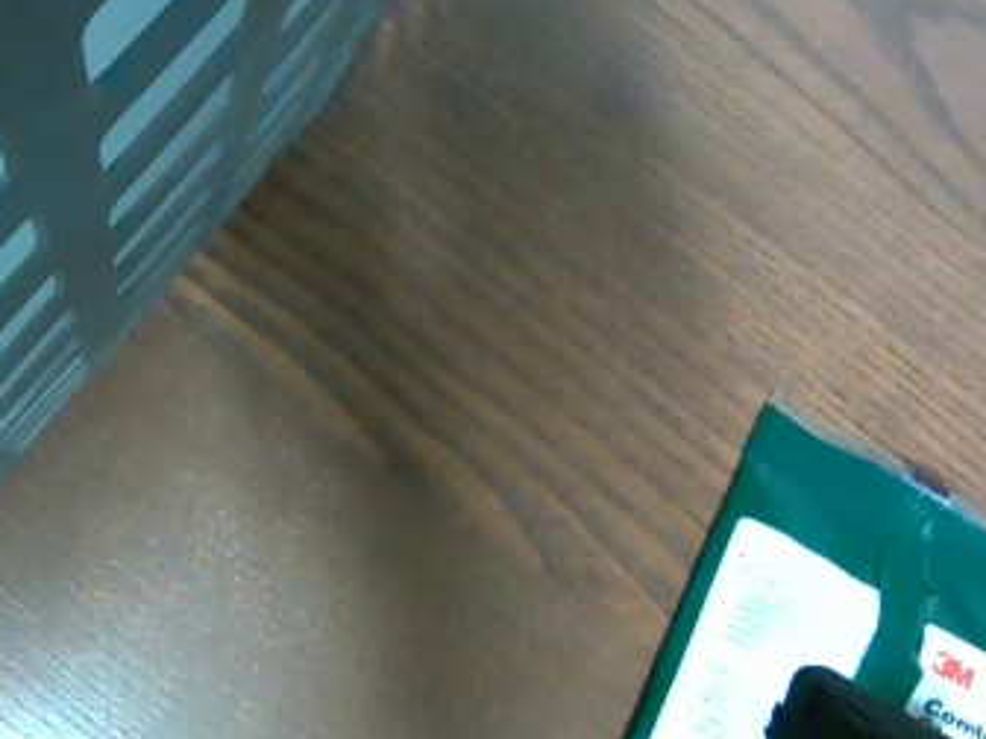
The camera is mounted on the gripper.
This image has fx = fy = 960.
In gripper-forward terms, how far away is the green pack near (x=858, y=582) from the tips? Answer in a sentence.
Counting only the direction the gripper points, the green pack near (x=858, y=582) is ahead of the jaw tips by 0.174m.

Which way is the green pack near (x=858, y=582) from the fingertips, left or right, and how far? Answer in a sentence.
In the left-right direction, the green pack near (x=858, y=582) is displaced from the claw by 0.161m to the right.

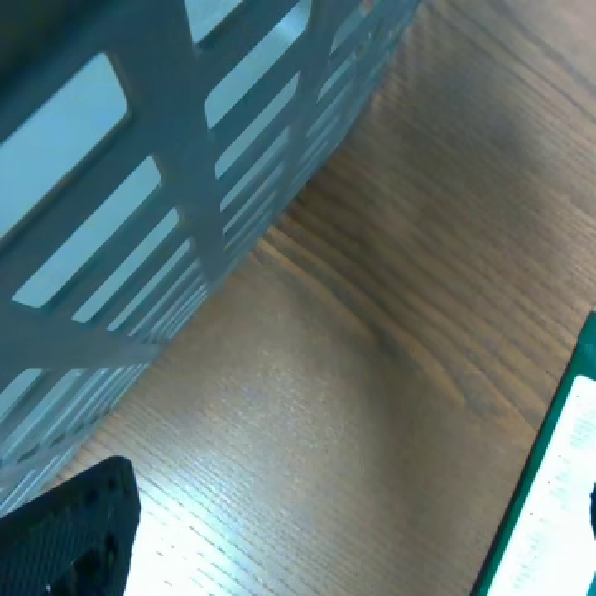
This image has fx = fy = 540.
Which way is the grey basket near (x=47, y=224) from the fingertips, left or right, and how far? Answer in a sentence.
In the left-right direction, the grey basket near (x=47, y=224) is displaced from the claw by 0.034m to the left.

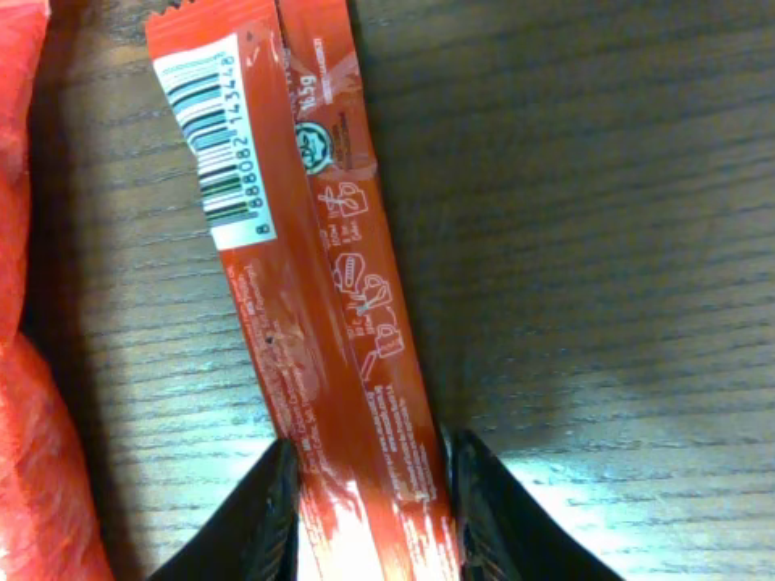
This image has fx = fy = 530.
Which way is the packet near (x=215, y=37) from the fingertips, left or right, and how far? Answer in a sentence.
In the left-right direction, the packet near (x=215, y=37) is displaced from the claw by 0.023m to the left.

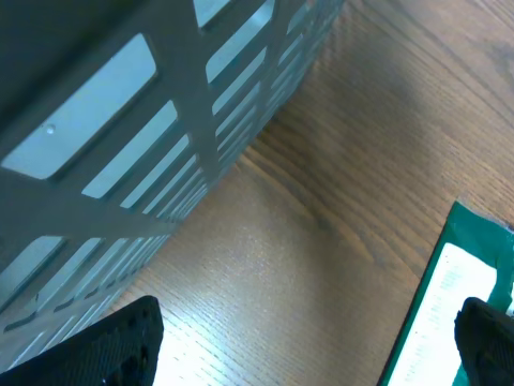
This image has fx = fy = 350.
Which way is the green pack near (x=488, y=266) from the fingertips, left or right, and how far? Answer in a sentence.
In the left-right direction, the green pack near (x=488, y=266) is displaced from the claw by 0.161m to the right.

